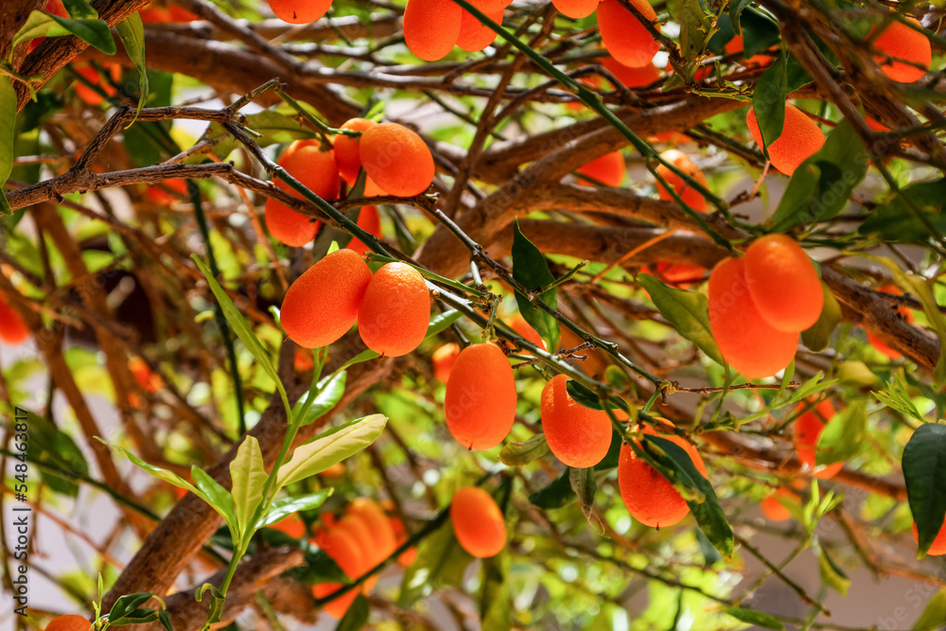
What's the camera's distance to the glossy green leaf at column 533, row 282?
The depth of the glossy green leaf at column 533, row 282 is 31.1 cm.
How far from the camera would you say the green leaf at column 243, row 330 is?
By my estimate, the green leaf at column 243, row 330 is 31.6 cm from the camera.
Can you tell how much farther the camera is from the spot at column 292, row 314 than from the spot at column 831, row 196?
The range offset of the spot at column 292, row 314 beyond the spot at column 831, row 196 is 4.0 cm.
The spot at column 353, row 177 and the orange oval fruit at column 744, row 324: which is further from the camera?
Between the orange oval fruit at column 744, row 324 and the spot at column 353, row 177, the one that lies farther from the camera is the spot at column 353, row 177.
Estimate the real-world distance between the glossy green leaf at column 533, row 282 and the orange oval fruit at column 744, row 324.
The vector from the glossy green leaf at column 533, row 282 to the orange oval fruit at column 744, row 324 has a length of 7.9 cm.
